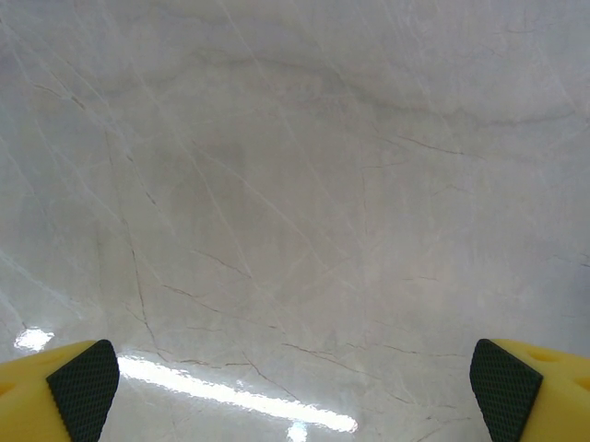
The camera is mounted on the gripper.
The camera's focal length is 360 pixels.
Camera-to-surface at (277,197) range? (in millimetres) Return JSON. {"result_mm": 140}
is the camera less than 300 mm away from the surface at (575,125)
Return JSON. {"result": true}
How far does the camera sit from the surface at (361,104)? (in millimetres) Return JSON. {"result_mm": 142}
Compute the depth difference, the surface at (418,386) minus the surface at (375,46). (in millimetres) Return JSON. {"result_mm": 25}
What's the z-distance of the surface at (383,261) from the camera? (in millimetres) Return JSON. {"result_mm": 153}
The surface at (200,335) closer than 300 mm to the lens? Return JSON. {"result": true}
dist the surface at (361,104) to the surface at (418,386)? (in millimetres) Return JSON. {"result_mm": 128}
